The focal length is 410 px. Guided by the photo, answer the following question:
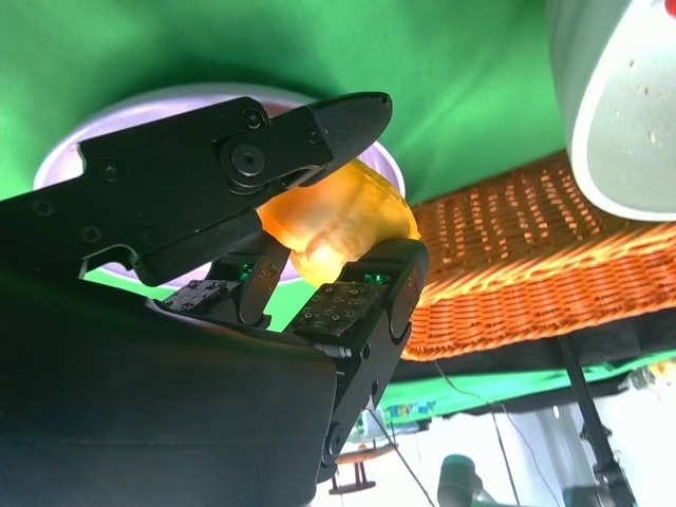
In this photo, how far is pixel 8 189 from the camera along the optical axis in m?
0.211

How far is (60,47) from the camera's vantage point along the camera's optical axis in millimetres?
149

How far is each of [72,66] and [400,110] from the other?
0.141 meters

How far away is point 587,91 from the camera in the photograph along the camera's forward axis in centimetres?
8.4

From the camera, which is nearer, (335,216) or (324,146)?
(324,146)

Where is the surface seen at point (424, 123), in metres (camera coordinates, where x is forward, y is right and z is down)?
(0.213, 0.041, -0.068)

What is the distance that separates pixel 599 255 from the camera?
19.9cm

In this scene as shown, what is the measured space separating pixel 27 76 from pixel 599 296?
40.7 cm

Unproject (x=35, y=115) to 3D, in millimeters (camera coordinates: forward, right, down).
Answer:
(173, -132, -59)

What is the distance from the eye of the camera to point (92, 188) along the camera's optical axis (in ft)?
0.218

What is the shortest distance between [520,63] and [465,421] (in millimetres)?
1957

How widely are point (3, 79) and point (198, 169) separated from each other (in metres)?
0.141

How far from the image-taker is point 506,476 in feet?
5.719

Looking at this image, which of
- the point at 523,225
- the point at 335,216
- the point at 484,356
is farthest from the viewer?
the point at 484,356

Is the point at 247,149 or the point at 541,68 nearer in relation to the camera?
the point at 247,149

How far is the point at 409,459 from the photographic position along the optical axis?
1.939 meters

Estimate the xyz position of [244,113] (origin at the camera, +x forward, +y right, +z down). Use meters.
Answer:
(0.083, -0.020, -0.028)

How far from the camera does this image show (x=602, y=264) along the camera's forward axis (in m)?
0.350

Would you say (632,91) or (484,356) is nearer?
(632,91)

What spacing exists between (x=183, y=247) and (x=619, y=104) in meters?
0.168

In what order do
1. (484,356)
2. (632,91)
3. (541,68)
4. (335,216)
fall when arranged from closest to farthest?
(335,216)
(632,91)
(541,68)
(484,356)

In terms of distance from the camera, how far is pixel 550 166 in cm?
24.6

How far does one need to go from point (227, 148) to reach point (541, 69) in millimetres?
175
